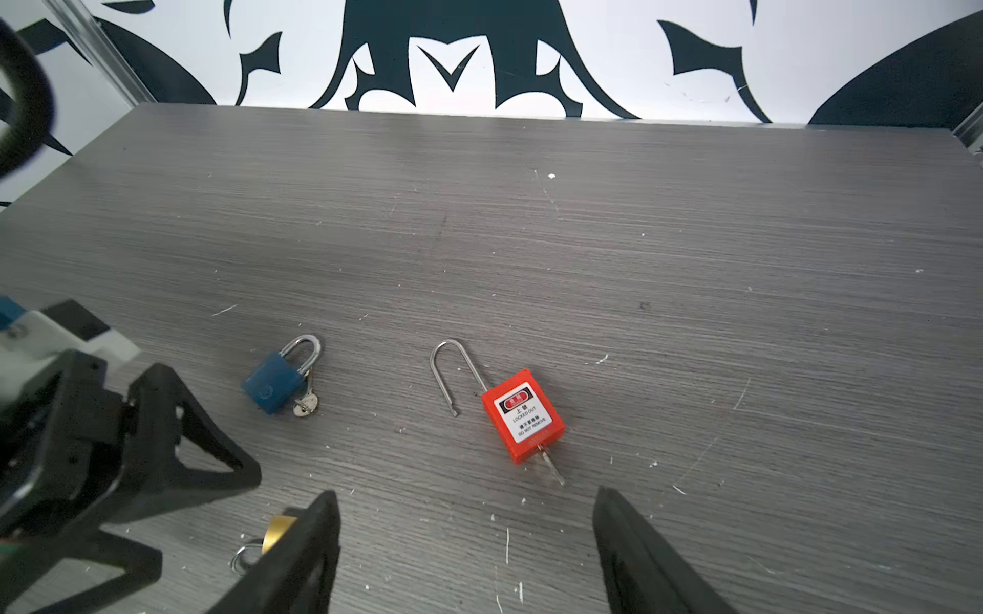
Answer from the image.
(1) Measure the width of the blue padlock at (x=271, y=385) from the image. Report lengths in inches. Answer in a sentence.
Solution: The span of the blue padlock at (x=271, y=385) from edge to edge is 1.4 inches.
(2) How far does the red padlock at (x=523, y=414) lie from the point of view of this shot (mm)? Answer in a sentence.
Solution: The red padlock at (x=523, y=414) is at a depth of 227 millimetres.
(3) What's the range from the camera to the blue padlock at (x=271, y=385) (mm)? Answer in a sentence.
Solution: In camera coordinates, the blue padlock at (x=271, y=385) has a depth of 267 millimetres.
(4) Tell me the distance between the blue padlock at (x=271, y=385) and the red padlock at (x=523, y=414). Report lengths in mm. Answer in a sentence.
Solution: The distance separating the blue padlock at (x=271, y=385) and the red padlock at (x=523, y=414) is roughly 194 millimetres.
